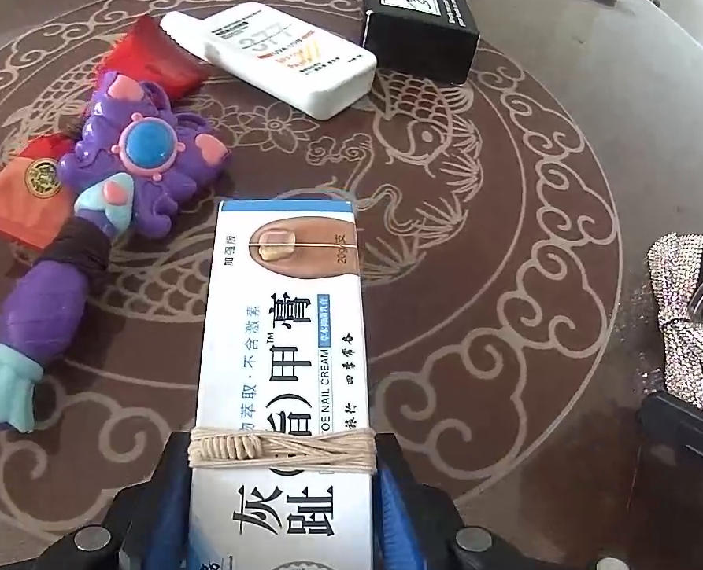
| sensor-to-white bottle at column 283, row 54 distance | 20.3 cm |
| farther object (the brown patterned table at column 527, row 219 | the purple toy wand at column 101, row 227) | the brown patterned table |
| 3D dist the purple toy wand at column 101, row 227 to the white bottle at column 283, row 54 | 12.3 cm |
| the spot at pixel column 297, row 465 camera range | 10.2 cm |
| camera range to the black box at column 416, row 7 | 21.7 cm |
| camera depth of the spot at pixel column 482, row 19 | 30.2 cm |
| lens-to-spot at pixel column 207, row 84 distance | 20.6 cm |
